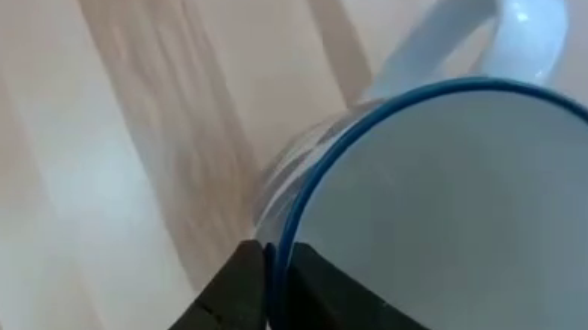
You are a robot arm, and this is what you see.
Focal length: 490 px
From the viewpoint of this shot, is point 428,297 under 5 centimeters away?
no

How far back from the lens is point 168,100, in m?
approx. 0.205 meters

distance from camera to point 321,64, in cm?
approx. 21.4 centimeters

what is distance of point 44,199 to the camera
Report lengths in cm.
approx. 19.7 centimeters

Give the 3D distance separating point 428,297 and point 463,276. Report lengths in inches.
approx. 0.4 inches

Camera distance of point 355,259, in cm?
approx. 11.8 centimeters

